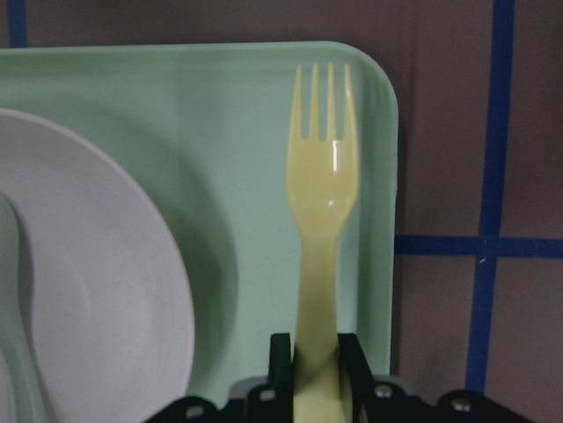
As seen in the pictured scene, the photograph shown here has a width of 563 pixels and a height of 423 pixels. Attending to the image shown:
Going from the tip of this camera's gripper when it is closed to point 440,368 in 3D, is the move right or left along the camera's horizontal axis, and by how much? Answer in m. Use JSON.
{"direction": "right", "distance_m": 0.067}

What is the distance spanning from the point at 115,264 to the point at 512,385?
20.9 cm

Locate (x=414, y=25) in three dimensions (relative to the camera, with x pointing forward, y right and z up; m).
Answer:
(0.191, 0.062, 0.087)

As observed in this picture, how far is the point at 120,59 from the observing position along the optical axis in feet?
0.652

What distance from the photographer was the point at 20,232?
0.681 ft

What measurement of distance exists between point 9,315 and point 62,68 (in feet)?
0.429

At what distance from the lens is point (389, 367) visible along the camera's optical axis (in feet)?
0.665

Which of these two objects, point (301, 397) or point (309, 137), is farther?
point (309, 137)

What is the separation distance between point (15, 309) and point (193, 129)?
133 mm

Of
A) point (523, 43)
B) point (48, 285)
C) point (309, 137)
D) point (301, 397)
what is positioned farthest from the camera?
point (48, 285)

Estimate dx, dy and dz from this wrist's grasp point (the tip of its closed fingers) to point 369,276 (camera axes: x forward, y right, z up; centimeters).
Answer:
(3.8, 3.0, 2.7)

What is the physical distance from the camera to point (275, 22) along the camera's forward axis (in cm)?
19.5

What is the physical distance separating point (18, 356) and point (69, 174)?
0.105 metres

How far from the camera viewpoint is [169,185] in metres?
0.204

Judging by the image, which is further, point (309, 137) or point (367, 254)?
point (367, 254)

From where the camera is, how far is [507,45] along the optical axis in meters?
0.188

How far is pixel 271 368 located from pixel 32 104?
17.8 centimetres

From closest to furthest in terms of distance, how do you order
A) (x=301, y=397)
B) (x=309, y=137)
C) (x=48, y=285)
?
(x=301, y=397), (x=309, y=137), (x=48, y=285)

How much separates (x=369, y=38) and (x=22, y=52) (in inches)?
6.65

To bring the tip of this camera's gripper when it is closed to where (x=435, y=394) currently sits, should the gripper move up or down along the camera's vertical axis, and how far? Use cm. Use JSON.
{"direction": "down", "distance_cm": 3.4}

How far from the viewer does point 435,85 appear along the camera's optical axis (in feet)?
0.632

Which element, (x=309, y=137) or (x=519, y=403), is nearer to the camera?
(x=309, y=137)

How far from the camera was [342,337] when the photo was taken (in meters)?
0.152

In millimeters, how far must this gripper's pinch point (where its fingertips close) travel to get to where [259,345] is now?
54

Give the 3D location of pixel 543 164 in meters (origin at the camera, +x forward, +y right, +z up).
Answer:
(0.192, 0.123, 0.023)

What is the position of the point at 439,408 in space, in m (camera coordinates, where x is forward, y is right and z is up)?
(0.105, 0.041, -0.051)

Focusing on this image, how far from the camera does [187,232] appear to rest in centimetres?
20.6
